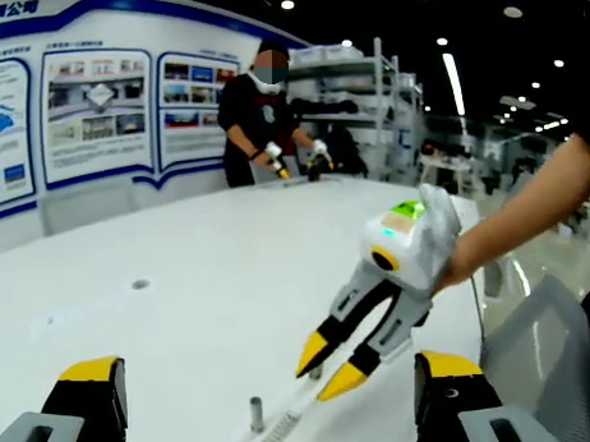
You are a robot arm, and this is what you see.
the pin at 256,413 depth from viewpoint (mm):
208
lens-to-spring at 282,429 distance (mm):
225
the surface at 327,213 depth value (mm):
994
